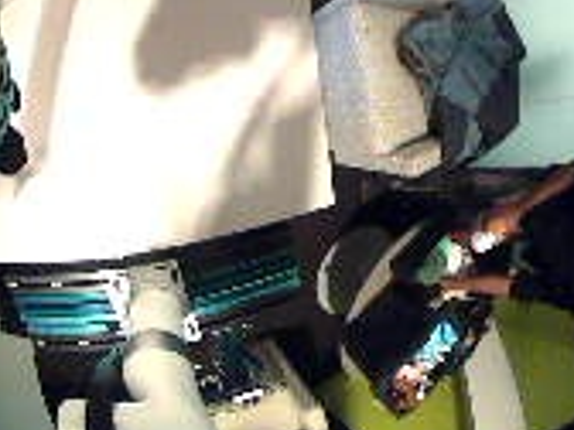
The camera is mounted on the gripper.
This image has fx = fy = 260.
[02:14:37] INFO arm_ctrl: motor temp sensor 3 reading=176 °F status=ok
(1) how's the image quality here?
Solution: it's pretty blurry and low-res, with the white surface looking washed out in places.
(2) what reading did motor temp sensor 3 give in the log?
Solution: 176 °F
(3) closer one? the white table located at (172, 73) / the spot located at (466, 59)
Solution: white table
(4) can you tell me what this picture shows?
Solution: it's a view of a big white surface with robot gripper parts along the bottom left, a pale seat with a blue-grey bundle on it at the top right, and someone's arms reaching in from the right over something dark with colourful bits on it.
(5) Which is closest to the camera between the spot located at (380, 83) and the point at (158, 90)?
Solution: point at (158, 90)
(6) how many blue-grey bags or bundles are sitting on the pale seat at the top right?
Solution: there's just one.
